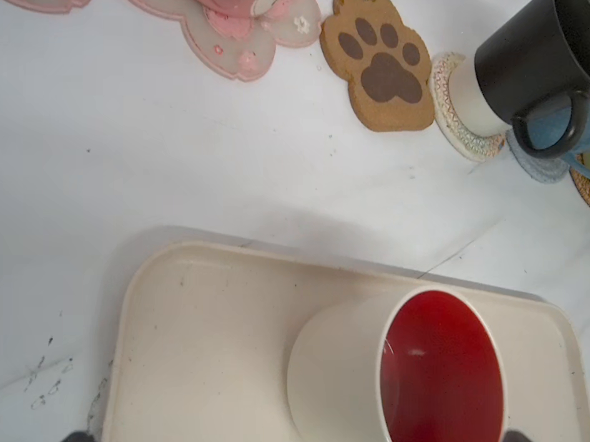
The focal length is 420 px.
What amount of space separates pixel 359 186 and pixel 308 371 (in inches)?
5.47

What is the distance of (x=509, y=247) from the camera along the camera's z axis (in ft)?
1.243

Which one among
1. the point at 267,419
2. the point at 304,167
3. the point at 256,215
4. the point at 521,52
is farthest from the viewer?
the point at 521,52

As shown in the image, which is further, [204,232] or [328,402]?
[204,232]

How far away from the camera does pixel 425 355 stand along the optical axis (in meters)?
0.243

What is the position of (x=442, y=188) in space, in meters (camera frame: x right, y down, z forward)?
(0.124, -0.026, 0.354)

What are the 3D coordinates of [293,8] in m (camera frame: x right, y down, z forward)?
(-0.001, -0.150, 0.317)

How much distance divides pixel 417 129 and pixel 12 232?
295 mm

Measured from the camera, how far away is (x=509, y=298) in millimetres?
338

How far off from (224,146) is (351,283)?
114 mm

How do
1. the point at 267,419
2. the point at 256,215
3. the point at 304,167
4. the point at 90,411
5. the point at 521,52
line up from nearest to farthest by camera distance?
the point at 90,411 < the point at 267,419 < the point at 256,215 < the point at 304,167 < the point at 521,52

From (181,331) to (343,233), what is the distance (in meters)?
0.125

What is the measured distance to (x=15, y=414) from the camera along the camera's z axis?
6.93 inches

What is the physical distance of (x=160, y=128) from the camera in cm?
24.1

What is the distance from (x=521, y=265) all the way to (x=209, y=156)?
29.7 cm

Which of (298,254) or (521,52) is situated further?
(521,52)

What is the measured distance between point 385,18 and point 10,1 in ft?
0.904

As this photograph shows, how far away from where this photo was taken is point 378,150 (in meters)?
0.327

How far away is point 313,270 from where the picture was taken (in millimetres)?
258

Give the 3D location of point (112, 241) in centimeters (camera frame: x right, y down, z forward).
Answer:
(-9.2, 1.0, 21.2)

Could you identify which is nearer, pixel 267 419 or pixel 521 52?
pixel 267 419

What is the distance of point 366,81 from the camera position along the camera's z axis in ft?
1.088

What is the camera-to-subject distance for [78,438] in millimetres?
90
